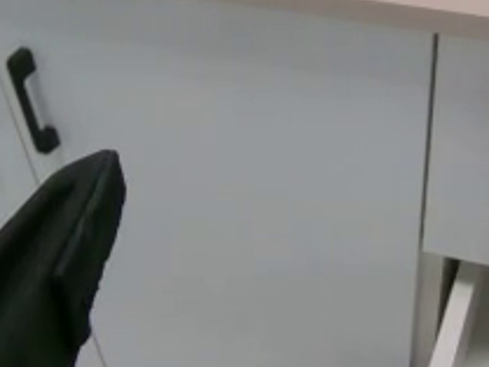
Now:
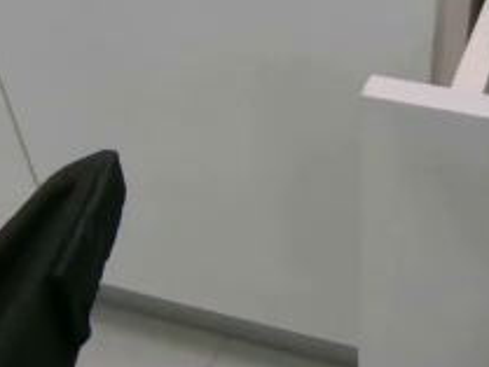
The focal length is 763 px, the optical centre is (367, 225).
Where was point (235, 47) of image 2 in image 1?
[265, 296]
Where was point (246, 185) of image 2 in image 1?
out of view
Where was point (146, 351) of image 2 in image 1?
out of view
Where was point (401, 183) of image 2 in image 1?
out of view
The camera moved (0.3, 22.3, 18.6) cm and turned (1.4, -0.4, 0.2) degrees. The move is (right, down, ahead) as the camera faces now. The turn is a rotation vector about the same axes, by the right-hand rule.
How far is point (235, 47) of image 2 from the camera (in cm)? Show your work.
In image 1: (265, 296)
Lens distortion: small
With the camera's turn undone = (265, 296) rotated by (-1.4, 0.4, -0.2) degrees = (270, 315)
Shift in y = 315 - 47 = 268 px
Pixels from centre = 315 - 225 = 90 px
Depth = (focal length * move down - pixels from centre * move ahead) / shift = (763 * 22.3 - 90 * 18.6) / 268 = (17014.9 - 1674) / 268 = 15340.9 / 268 = 57.2 cm
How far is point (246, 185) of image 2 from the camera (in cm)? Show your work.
In image 1: out of view, so can't triangulate
Depth by eye ~ 65.4 cm
